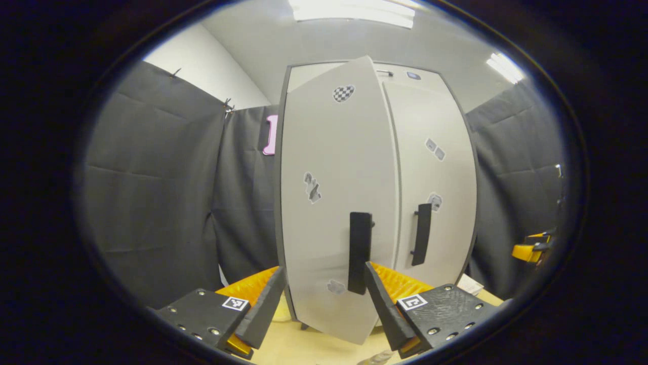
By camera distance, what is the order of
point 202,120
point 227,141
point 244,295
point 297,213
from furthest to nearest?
point 227,141 > point 202,120 > point 297,213 > point 244,295

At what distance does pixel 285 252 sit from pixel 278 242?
0.033m

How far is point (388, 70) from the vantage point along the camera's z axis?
34.2cm

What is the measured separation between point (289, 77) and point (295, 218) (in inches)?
18.67

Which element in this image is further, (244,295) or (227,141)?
(227,141)

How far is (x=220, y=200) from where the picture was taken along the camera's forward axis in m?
0.854

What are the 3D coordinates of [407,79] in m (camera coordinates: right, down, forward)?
(0.255, -0.364, 0.337)

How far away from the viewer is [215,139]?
2.956 feet

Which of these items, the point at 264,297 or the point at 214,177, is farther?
the point at 214,177

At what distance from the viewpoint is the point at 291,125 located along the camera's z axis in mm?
367

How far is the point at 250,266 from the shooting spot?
802 mm

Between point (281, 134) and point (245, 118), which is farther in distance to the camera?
point (245, 118)

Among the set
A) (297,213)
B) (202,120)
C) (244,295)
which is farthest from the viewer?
(202,120)

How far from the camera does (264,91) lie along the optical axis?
2.153m

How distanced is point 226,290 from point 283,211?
29.3cm

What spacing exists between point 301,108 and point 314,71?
19.8 centimetres

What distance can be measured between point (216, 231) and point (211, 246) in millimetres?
114

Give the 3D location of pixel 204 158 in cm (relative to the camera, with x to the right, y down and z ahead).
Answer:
(-74.6, -19.0, 80.2)

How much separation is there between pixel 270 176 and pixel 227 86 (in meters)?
1.530

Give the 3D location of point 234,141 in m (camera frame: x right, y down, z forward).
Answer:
(-0.610, -0.345, 0.949)

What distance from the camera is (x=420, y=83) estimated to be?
332mm

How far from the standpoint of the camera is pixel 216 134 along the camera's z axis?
2.964 ft

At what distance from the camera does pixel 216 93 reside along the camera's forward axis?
3.749 ft
